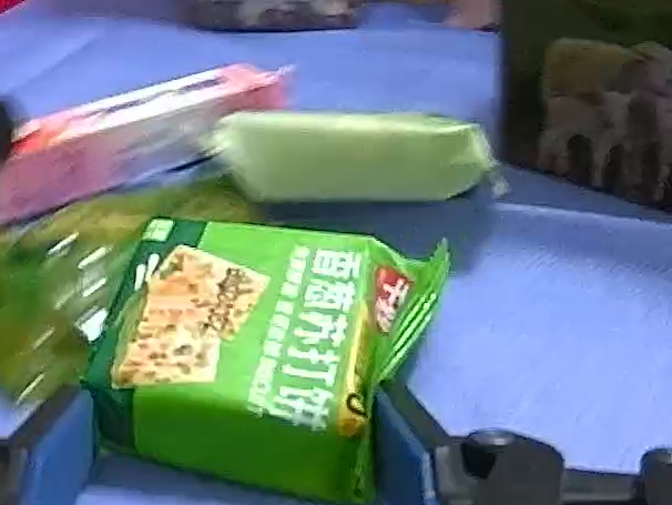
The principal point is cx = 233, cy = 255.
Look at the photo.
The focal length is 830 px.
Can you work out the 3D position of the cake packet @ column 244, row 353 relative to the camera? Please use x forward, y right, z up and give the numbers in centimetres.
Answer: (13.6, 0.4, -2.5)
